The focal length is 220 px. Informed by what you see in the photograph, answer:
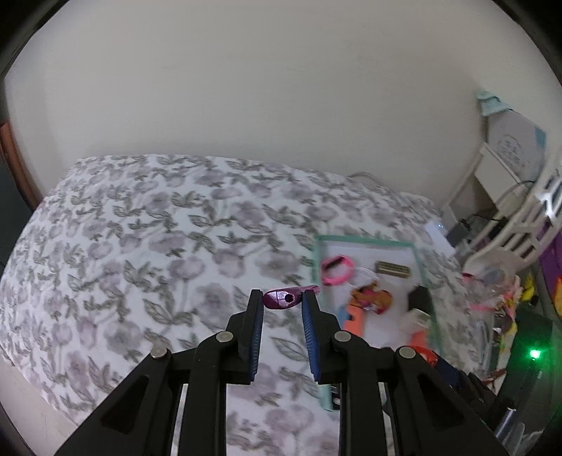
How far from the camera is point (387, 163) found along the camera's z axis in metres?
0.537

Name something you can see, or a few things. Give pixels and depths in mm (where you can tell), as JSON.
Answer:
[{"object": "white shelf", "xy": [506, 225]}, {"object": "floral bedspread", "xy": [141, 246], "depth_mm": 347}]

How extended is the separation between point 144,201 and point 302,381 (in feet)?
1.549

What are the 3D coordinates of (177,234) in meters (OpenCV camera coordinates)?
(-0.194, -0.013, 0.375)

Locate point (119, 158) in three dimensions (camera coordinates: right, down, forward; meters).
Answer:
(-0.504, -0.260, 0.502)

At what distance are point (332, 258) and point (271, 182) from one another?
23.9cm

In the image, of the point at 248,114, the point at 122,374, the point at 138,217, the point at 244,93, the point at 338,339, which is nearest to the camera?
the point at 338,339

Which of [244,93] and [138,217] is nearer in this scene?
[138,217]

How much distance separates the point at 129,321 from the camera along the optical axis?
10.38 inches

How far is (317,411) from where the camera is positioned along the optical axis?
0.231 metres

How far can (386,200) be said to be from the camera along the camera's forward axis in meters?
0.522

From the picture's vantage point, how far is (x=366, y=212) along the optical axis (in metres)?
0.479

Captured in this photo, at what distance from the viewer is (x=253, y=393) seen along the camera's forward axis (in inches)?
9.44

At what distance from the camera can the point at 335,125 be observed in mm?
475

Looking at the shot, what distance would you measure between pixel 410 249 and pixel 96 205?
0.748 metres

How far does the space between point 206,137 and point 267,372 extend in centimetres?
55.8

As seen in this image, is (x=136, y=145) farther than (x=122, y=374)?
Yes

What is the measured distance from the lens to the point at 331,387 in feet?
0.758
